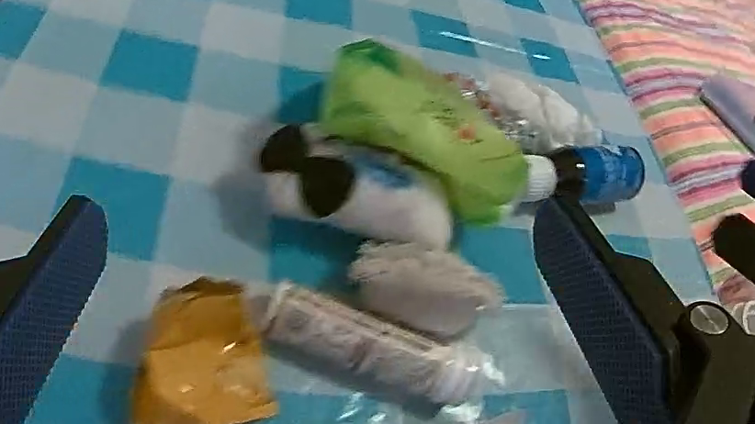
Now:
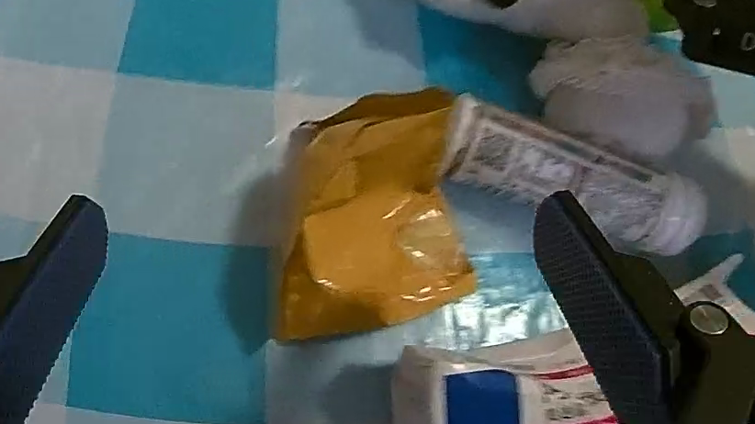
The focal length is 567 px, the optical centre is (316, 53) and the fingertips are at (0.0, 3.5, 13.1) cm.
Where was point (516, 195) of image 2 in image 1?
[316, 352]
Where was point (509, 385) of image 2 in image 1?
out of view
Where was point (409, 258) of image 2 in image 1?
[223, 388]
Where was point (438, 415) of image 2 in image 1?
out of view
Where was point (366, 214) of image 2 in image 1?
[196, 354]
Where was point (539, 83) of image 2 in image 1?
[351, 271]
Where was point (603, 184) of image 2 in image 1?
[387, 351]
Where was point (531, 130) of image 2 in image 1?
[329, 309]
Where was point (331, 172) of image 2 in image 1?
[169, 325]
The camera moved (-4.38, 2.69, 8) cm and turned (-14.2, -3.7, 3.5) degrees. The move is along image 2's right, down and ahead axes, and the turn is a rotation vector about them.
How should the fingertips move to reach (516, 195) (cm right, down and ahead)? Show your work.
Match in image 1: (316, 352)
Lens distortion: too large to triangulate
Depth by eye ≈ 17.7 cm
Right of the camera ≈ 6.7 cm
Down from the camera ≈ 4.7 cm
Offset = (right, down, depth) − fingertips = (6.7, 4.7, 17.7) − (0.0, 3.5, 13.1) = (6.7, 1.2, 4.6) cm
Between the fingers? no
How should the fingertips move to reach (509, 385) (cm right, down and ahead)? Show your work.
Match in image 1: out of view, so can't triangulate
Depth by eye ≈ 11.7 cm
Right of the camera ≈ 4.8 cm
Down from the camera ≈ 8.2 cm
Offset = (right, down, depth) − fingertips = (4.8, 8.2, 11.7) − (0.0, 3.5, 13.1) = (4.8, 4.7, -1.4) cm
Between the fingers? no
